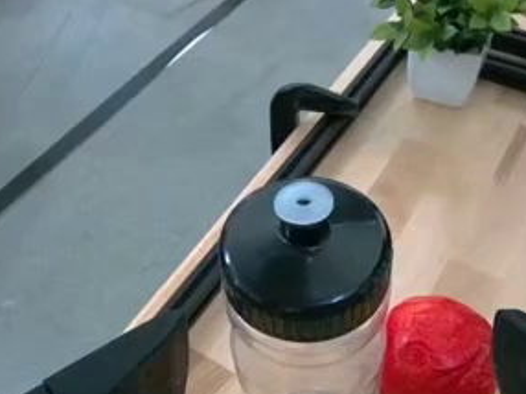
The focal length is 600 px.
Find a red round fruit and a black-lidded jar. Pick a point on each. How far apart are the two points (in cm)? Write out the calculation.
Red round fruit: at (438, 387), depth ≈ 33.8 cm
Black-lidded jar: at (308, 234), depth ≈ 21.2 cm
Offset in the image plane ≈ 11.8 cm
Depth offset = 33.8 − 21.2 = 12.6 cm
Total distance = √(offset in the image plane² + depth offset²) = √(11.8² + 12.6²) = 17.3 cm
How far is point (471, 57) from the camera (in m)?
0.526
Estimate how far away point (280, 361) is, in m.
0.236
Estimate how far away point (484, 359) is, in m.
0.343
